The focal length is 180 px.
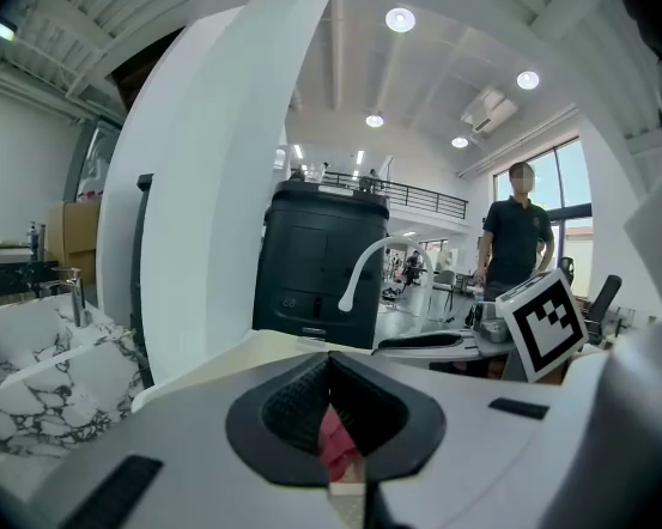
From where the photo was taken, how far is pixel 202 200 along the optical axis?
0.284 meters

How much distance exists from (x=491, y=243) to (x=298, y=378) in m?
1.442

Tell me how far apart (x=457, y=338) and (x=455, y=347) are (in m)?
0.031

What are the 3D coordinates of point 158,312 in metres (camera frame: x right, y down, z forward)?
(-0.379, 0.110, 0.298)

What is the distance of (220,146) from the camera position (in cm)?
27.6

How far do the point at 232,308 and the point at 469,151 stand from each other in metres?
7.272

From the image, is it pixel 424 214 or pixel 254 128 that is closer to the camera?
pixel 254 128

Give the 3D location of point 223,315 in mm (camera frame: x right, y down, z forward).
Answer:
(-243, 117, 364)

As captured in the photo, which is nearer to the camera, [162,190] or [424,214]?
[162,190]

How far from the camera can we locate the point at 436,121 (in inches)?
154.98

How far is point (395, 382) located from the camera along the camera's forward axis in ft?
0.219

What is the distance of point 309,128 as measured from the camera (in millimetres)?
4804

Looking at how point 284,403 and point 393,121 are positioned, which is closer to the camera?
point 284,403

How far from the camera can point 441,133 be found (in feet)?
14.011

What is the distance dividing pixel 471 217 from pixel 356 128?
15.079 ft

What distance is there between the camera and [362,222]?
27.80 inches

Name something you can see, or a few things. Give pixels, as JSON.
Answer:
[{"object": "person", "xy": [517, 236]}]

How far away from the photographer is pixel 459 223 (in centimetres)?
512.6
